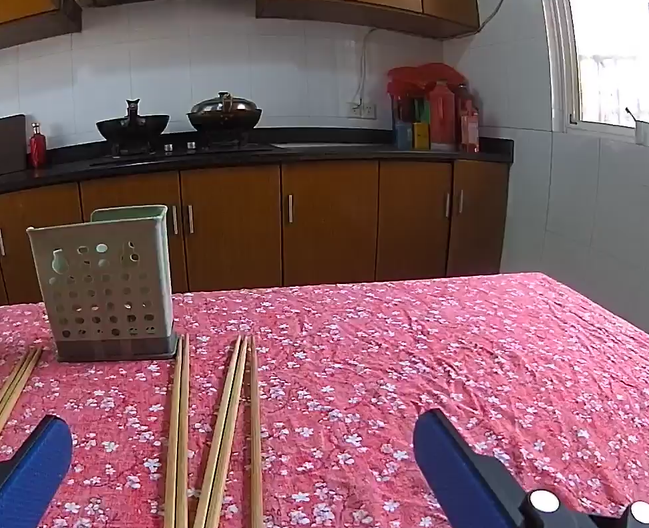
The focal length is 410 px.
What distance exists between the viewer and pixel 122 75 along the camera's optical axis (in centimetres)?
166.4

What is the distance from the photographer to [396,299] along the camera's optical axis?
551mm

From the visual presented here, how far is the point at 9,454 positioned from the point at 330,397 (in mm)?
263

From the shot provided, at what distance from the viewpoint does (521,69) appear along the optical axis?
5.474ft

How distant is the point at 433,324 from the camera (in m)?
0.48

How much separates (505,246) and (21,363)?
208.0 centimetres

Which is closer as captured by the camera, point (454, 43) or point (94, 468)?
point (94, 468)

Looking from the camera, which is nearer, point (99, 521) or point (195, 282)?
point (99, 521)

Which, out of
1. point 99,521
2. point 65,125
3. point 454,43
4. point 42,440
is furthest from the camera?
point 454,43

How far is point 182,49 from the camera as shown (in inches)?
68.09

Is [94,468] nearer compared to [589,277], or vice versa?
[94,468]

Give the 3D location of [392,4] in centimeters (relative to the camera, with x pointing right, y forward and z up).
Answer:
(37.8, 166.2, 122.0)

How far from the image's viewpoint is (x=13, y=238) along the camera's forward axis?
1210mm

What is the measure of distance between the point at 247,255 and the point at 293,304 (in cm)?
108.1

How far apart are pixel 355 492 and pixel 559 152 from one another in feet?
5.94

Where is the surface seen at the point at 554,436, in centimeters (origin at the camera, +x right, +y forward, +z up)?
(19.7, 28.0, -13.2)

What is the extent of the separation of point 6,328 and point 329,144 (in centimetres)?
188.0

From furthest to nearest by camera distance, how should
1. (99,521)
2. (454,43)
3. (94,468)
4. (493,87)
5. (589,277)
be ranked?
(454,43) → (493,87) → (589,277) → (94,468) → (99,521)

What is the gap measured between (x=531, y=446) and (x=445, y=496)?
0.24 m

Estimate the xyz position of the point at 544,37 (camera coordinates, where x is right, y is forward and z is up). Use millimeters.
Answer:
(1049, 1475, 1021)

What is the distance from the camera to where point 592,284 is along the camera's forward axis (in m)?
1.48

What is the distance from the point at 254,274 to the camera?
1.60 m

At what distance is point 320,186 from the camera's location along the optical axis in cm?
158.1
